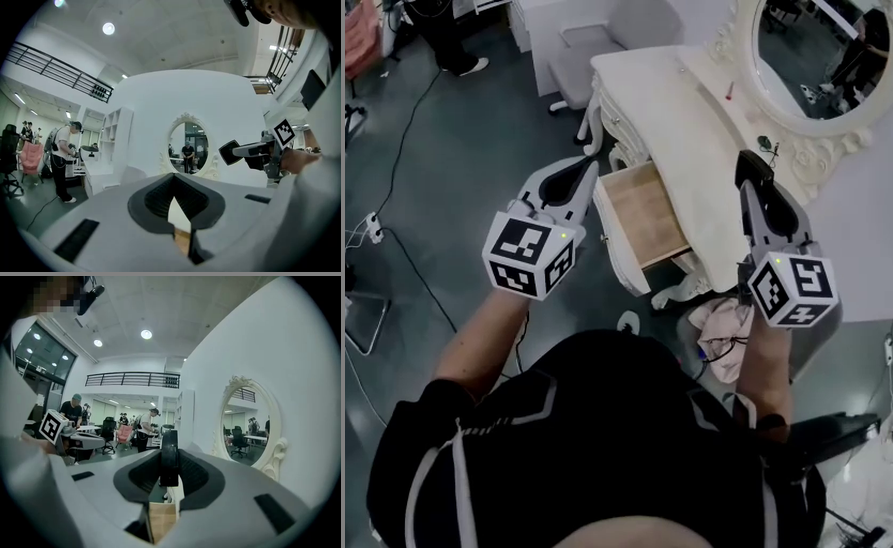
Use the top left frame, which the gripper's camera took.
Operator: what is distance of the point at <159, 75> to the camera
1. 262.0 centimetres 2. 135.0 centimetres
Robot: 2
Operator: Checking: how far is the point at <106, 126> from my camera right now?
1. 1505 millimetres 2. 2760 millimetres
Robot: 1
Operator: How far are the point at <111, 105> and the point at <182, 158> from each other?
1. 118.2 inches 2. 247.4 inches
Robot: 1
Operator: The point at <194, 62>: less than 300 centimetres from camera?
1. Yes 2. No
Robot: 2
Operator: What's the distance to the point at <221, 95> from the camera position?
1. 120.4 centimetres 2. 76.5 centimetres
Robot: 2
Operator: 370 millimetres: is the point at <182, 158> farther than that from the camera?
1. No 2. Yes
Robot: 2
